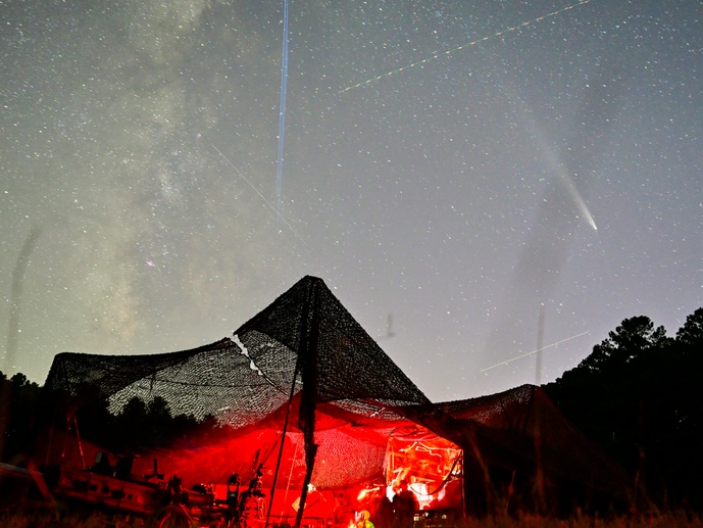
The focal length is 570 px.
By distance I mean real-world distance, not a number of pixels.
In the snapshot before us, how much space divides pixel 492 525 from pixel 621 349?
37.3m

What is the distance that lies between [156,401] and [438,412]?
16.5ft

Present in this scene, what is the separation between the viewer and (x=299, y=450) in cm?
1401

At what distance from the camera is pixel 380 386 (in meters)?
8.23

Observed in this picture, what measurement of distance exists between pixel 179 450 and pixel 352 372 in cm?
554

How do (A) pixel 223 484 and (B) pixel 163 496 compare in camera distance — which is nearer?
(B) pixel 163 496

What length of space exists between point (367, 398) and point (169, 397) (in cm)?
404

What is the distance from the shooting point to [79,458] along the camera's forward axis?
9590 mm

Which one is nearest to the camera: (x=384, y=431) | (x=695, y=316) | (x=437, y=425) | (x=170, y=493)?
(x=170, y=493)

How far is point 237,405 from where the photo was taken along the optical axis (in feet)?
34.7

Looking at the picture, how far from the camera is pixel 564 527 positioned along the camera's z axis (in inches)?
146

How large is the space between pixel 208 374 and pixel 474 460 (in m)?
4.80

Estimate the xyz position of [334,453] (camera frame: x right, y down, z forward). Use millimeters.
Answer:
(-457, 4978, 14504)

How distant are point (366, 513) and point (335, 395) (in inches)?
186

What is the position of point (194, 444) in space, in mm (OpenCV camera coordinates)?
(-3230, 3741, 11394)

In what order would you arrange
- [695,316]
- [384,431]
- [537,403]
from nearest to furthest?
[537,403], [384,431], [695,316]

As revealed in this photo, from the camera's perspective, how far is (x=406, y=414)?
883cm

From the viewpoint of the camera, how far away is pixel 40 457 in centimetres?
897

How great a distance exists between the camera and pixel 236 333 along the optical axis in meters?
8.60

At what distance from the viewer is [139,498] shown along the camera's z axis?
24.1 ft

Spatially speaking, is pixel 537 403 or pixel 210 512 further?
pixel 537 403

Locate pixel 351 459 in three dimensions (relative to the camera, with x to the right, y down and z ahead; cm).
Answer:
(-1, 518, 1469)

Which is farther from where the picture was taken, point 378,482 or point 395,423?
point 378,482
